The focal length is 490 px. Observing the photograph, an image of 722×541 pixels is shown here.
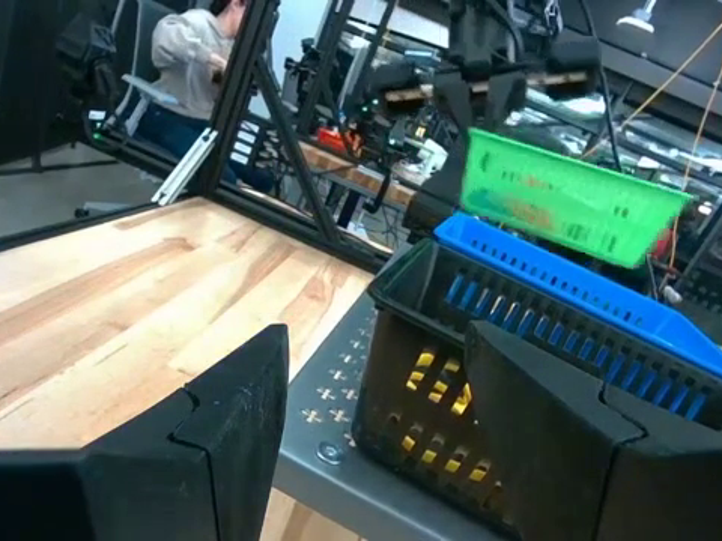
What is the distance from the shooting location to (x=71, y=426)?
0.947 feet

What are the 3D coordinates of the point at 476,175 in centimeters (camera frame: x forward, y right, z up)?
(34.4, 8.0, 6.7)

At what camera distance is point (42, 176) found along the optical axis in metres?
2.56

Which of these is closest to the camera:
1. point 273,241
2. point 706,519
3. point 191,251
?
point 706,519

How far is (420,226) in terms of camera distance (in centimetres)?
71.4

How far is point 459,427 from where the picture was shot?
0.14 meters

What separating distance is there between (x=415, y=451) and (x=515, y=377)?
0.07 m

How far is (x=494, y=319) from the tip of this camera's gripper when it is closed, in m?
0.13

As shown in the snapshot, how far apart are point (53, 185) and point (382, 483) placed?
9.576ft

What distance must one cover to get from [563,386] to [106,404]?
31.9 cm

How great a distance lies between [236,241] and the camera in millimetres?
660

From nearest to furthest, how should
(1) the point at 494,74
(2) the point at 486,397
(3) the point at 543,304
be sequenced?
(2) the point at 486,397
(3) the point at 543,304
(1) the point at 494,74

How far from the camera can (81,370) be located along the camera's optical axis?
1.089ft

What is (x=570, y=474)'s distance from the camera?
7.2 cm

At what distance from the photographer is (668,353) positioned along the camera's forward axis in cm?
21.1

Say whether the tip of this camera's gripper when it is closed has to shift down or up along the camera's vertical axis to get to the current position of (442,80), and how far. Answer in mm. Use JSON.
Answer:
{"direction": "up", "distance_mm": 175}

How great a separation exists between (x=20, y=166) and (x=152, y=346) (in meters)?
2.71

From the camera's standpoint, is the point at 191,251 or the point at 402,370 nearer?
the point at 402,370

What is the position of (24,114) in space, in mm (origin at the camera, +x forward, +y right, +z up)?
(2327, -1660, 769)

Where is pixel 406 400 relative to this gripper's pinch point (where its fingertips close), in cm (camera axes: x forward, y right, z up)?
(3.2, 0.7, -1.9)

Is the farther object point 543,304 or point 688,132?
point 688,132

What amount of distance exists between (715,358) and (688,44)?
470.7 cm

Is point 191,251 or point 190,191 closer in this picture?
point 191,251

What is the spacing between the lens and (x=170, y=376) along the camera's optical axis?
0.36 meters

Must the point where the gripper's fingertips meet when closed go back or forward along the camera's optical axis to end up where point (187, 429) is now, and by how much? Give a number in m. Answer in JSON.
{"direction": "back", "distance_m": 0.048}

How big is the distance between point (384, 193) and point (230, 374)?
1.69 meters

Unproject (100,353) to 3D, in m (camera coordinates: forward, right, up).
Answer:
(0.352, -0.193, -0.062)
